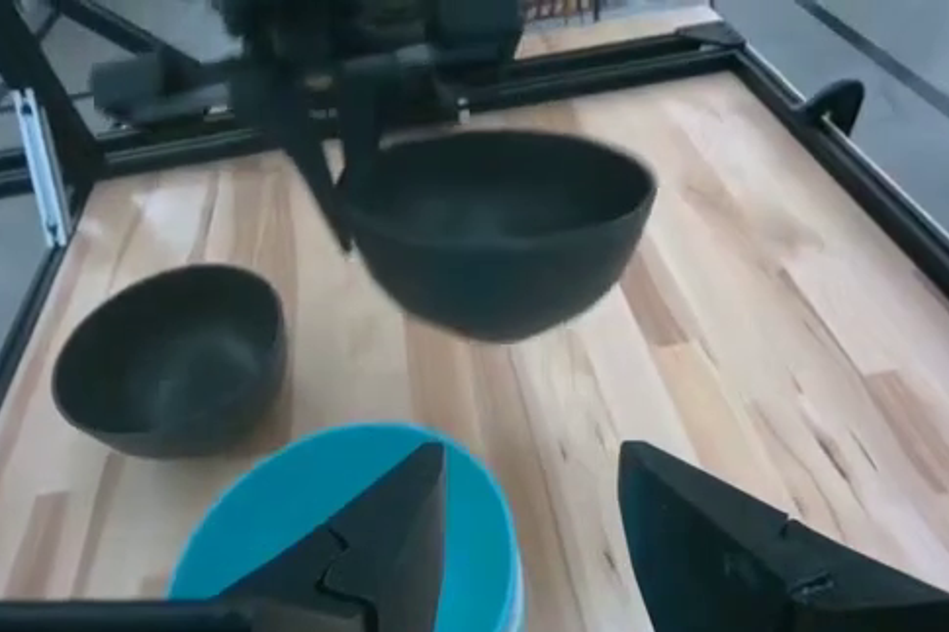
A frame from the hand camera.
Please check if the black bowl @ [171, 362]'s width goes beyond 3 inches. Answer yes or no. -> yes
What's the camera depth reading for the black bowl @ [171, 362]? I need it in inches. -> 18.2
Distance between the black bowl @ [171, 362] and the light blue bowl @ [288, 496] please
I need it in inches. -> 8.0
